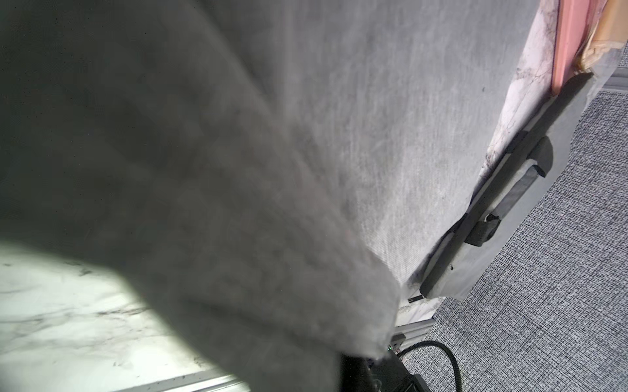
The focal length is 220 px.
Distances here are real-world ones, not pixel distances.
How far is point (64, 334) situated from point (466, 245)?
0.431m

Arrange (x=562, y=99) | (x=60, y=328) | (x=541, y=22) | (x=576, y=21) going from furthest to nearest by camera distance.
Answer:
(x=562, y=99) → (x=576, y=21) → (x=541, y=22) → (x=60, y=328)

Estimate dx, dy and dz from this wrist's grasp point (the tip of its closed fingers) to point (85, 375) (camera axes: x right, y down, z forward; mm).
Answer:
(-145, 52, 41)

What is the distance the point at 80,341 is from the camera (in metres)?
0.124

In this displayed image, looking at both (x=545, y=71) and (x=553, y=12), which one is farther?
(x=545, y=71)

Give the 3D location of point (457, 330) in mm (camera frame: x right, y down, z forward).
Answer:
(390, 350, 617)

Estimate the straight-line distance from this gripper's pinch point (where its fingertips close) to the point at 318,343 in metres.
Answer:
0.059

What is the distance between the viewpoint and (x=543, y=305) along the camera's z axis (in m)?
0.522

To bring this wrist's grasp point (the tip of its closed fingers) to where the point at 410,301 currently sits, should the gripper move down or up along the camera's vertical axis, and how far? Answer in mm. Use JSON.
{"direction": "down", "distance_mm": 141}

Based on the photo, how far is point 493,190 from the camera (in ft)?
1.070

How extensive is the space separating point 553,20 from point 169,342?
1.550 feet

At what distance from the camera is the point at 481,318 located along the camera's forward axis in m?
0.590

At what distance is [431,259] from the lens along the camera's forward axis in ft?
1.198

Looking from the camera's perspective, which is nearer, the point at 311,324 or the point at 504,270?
the point at 311,324

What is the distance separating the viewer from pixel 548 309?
0.516 metres

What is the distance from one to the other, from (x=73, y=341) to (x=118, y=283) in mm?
42

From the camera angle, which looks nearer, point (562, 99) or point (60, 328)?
point (60, 328)

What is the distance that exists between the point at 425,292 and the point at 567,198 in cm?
49.6

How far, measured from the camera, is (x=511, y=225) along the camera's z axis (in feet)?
1.391

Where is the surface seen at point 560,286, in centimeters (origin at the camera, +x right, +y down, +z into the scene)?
(56.7, 19.5, 51.3)

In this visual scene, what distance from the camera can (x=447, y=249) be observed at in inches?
13.77

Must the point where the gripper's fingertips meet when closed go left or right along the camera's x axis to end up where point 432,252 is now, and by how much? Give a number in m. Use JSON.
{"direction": "right", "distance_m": 0.190}

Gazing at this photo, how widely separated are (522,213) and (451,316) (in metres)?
0.364

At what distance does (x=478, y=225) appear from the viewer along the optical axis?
13.06 inches

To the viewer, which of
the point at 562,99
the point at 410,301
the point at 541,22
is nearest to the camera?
the point at 541,22

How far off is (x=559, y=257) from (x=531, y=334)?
0.609ft

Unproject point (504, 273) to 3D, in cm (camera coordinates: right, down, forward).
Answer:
(49.4, 18.8, 58.3)
